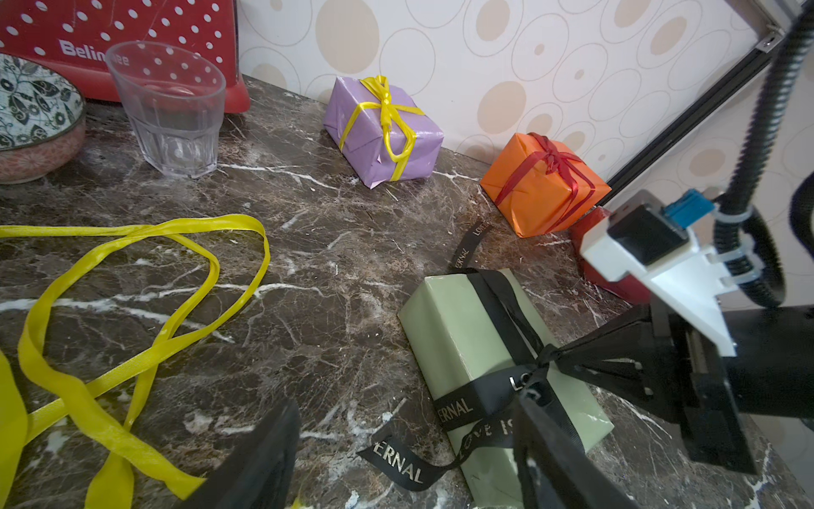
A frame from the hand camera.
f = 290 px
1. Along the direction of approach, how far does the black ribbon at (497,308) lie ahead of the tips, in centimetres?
16.8 cm
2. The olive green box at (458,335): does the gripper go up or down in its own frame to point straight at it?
down
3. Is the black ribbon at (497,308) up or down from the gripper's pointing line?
down
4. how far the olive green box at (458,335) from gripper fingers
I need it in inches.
6.3 in
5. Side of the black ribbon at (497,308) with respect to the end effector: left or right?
right
